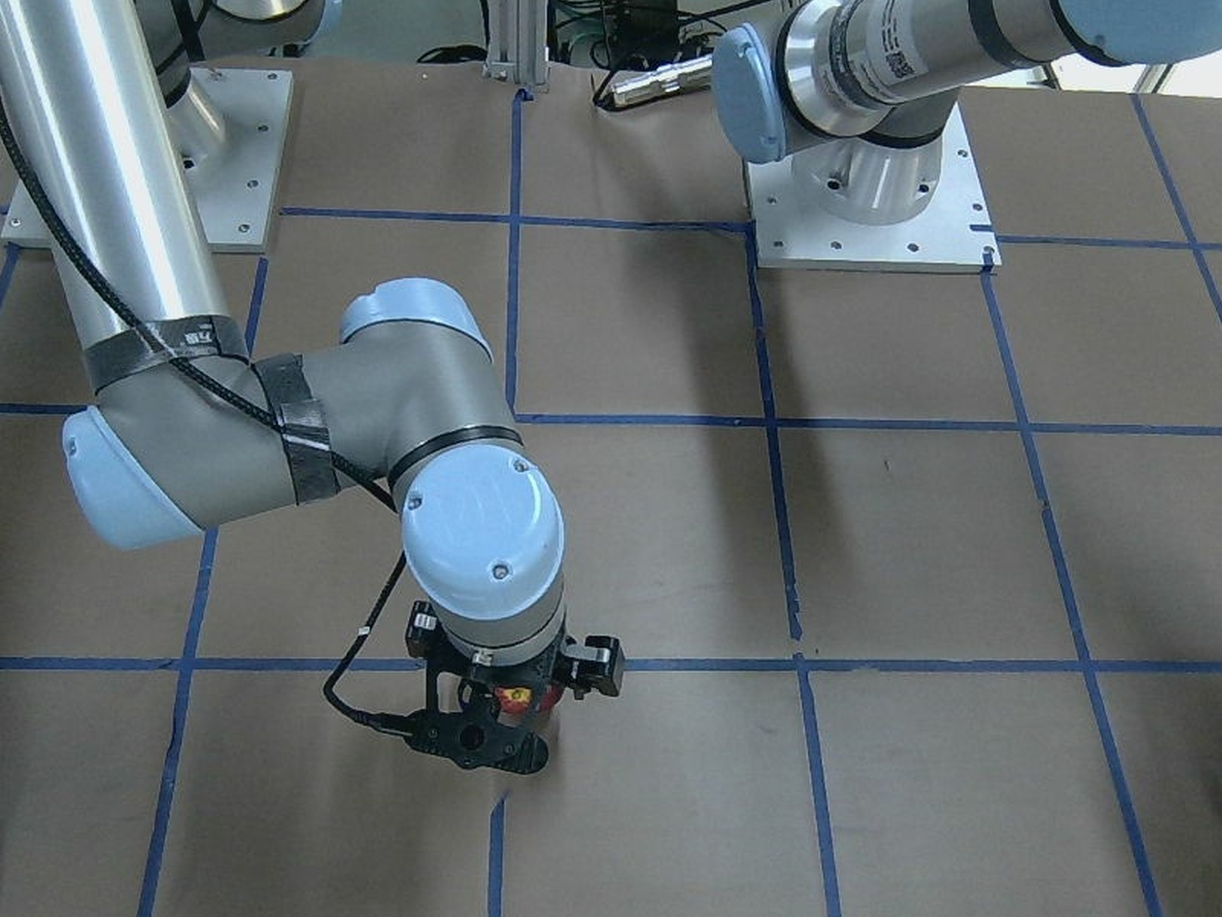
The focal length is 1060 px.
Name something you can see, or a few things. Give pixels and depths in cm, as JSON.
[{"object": "black power adapter", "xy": [643, 17], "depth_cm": 222.7}]
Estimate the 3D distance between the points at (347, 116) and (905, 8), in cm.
63.6
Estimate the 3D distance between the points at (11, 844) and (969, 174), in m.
1.088
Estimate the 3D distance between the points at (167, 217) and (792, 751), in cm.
57.9
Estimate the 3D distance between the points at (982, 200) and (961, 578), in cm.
45.4
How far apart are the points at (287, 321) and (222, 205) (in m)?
0.156
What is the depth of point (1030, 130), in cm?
120.4
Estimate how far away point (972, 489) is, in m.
0.954
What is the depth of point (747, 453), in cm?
96.5
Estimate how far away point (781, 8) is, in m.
0.892
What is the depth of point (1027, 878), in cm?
78.9
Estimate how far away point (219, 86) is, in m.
1.143
